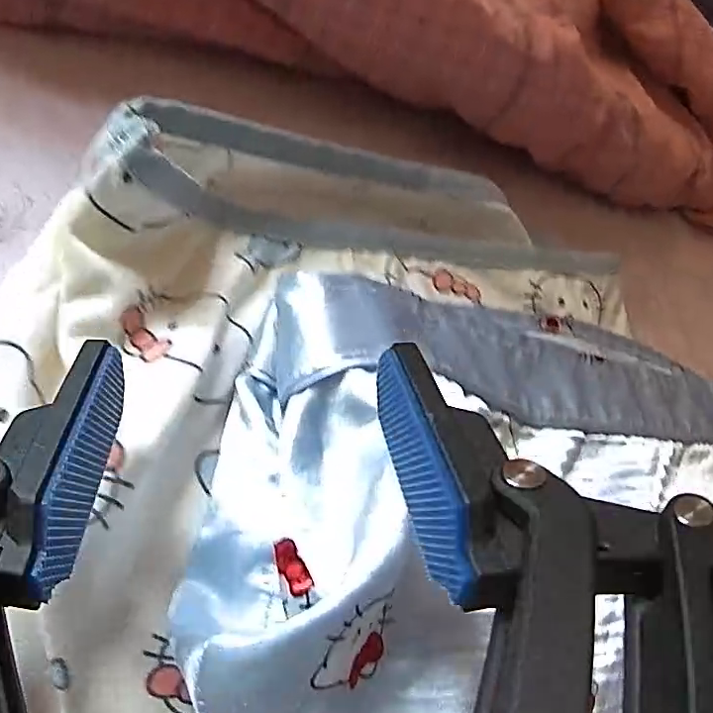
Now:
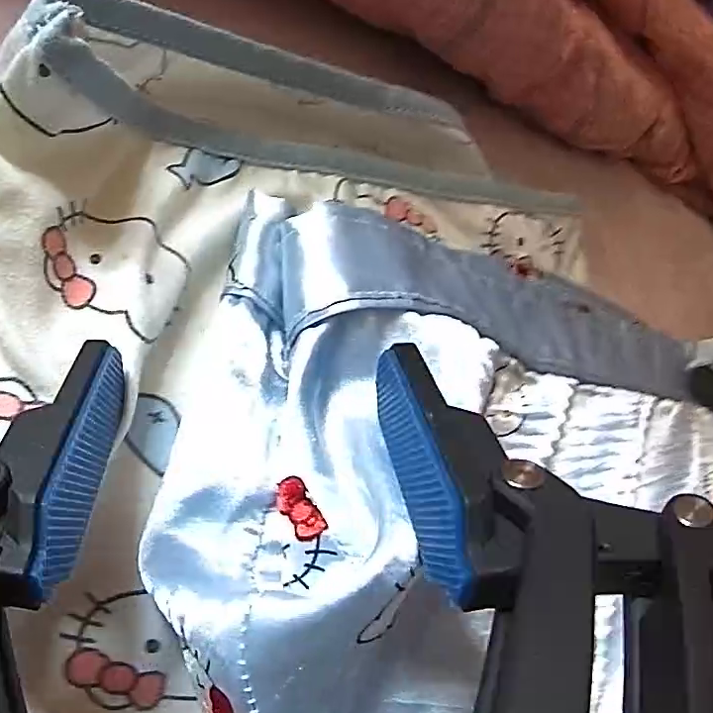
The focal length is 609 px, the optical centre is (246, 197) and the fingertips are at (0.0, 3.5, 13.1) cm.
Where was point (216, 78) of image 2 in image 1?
[276, 172]
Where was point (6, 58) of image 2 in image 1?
[91, 166]
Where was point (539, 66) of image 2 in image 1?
[575, 132]
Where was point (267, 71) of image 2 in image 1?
[321, 163]
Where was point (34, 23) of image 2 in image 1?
[114, 135]
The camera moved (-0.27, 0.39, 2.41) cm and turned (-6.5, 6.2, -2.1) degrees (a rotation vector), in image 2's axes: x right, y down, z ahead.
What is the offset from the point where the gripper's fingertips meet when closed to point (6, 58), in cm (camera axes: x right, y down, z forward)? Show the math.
Same point in image 1: (91, 166)
Lens distortion: too large to triangulate
Estimated depth: about 13.4 cm
Right of the camera: about -5.7 cm
Down from the camera: about -3.3 cm
From the fingertips = (right, down, depth) - fingertips = (-5.7, -3.3, 13.4) - (0.0, 3.5, 13.1) = (-5.7, -6.8, 0.3) cm
Between the fingers? no
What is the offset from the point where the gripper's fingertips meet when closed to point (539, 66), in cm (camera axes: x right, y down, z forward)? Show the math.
Same point in image 1: (575, 132)
Lens distortion: too large to triangulate
Estimated depth: about 26.5 cm
Right of the camera: about 14.1 cm
Down from the camera: about -6.3 cm
From the fingertips = (right, down, depth) - fingertips = (14.1, -6.3, 26.5) - (0.0, 3.5, 13.1) = (14.1, -9.8, 13.4) cm
Between the fingers? no
